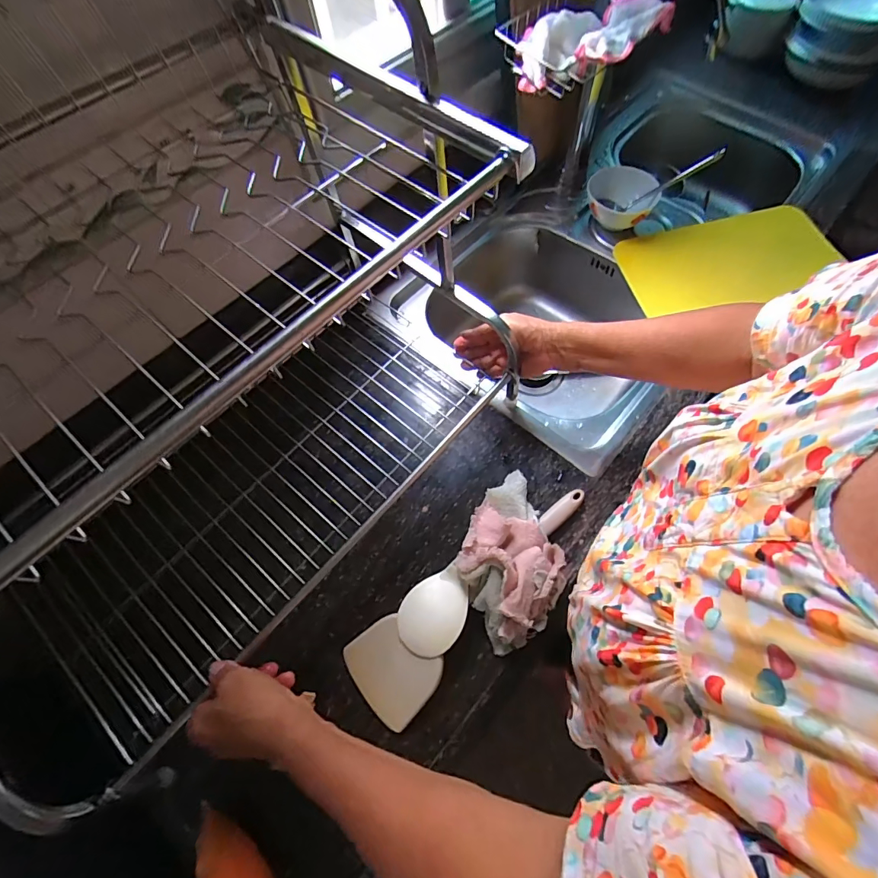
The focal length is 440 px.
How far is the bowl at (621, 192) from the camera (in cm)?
73.3
